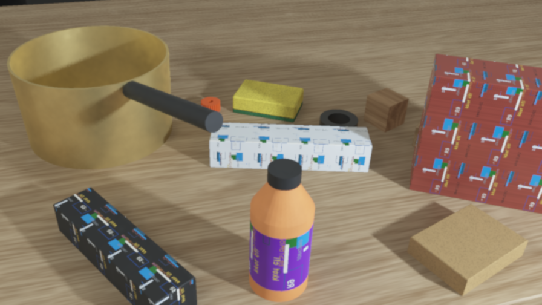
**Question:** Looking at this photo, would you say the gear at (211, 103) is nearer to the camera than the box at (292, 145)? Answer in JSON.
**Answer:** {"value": false}

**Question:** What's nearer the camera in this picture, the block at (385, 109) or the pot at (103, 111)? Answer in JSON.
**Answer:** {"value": "pot"}

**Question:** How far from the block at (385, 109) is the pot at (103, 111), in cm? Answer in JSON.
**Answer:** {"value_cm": 38.4}

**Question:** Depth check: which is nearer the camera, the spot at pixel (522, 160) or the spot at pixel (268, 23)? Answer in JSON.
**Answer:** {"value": "spot at pixel (522, 160)"}

